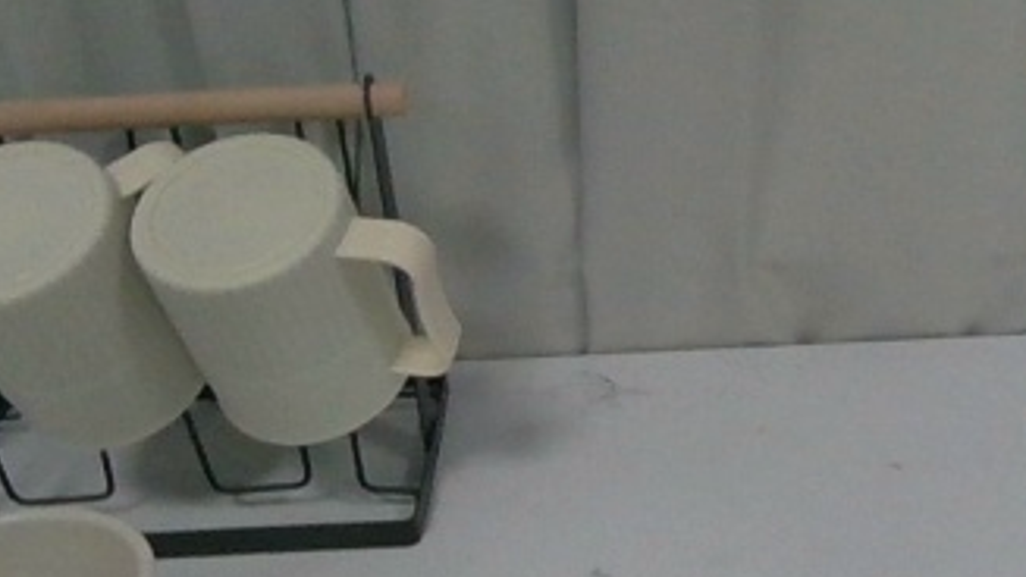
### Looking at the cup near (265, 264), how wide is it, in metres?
0.09 metres.

